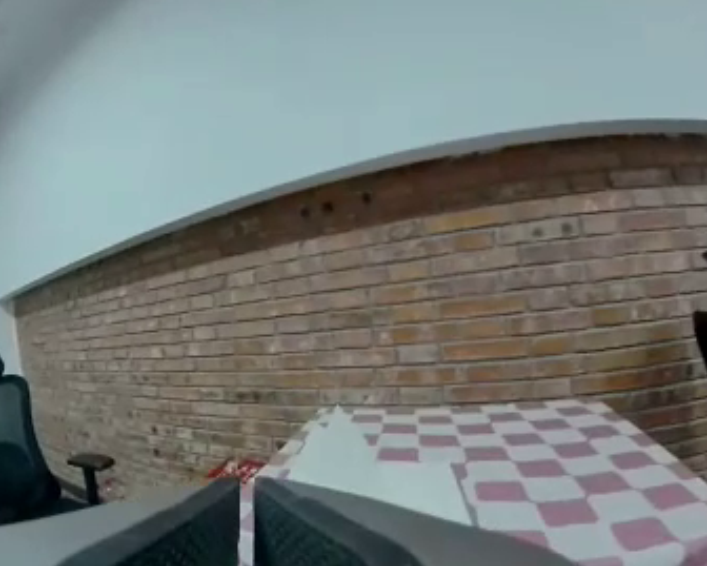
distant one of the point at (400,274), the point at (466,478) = point at (400,274)
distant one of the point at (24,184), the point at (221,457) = point at (24,184)
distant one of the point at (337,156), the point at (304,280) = point at (304,280)
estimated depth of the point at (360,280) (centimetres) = 95.8
